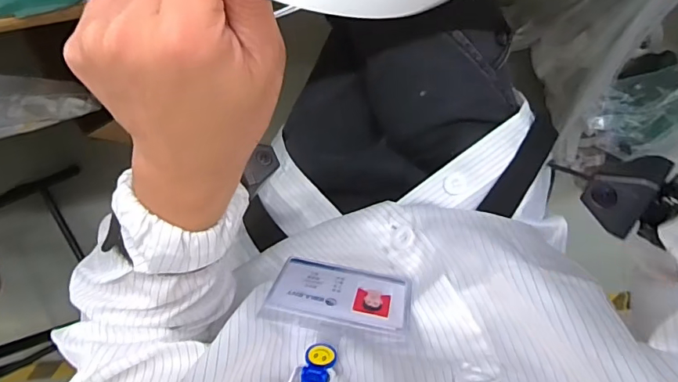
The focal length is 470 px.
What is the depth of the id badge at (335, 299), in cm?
33.3
